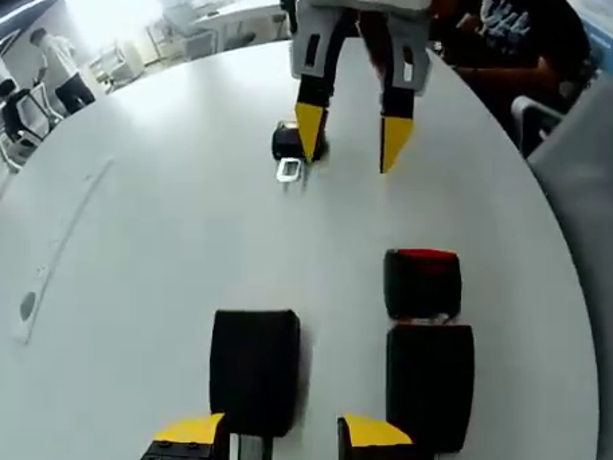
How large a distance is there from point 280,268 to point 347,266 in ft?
0.165

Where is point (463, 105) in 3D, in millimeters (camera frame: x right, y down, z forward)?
(231, -192, 346)

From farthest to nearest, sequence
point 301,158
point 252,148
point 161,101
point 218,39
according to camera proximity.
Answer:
point 218,39
point 161,101
point 252,148
point 301,158

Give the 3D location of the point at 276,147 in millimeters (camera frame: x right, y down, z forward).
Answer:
(-27, -80, 266)

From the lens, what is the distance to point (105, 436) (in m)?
0.135

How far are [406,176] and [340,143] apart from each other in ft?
0.265

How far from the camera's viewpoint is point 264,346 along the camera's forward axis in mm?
151

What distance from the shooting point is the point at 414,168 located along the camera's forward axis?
266mm

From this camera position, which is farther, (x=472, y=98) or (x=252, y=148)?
(x=472, y=98)

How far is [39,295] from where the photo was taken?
224 millimetres

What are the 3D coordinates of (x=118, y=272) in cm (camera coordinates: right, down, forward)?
(-17.9, 3.5, 22.7)

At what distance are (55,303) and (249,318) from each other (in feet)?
0.813

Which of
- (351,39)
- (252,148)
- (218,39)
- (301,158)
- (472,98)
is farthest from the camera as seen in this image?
(218,39)

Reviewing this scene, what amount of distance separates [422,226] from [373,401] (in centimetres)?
14.2

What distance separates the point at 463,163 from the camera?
0.882ft

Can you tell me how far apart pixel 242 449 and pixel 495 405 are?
0.173 m

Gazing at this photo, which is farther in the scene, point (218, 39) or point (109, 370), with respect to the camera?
point (218, 39)

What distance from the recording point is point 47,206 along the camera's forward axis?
332 millimetres

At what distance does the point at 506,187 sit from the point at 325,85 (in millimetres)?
211

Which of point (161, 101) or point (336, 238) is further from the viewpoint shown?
point (161, 101)

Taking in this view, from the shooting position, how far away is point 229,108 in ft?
1.252

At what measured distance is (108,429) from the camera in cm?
13.9

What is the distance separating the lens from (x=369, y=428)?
3.15 inches
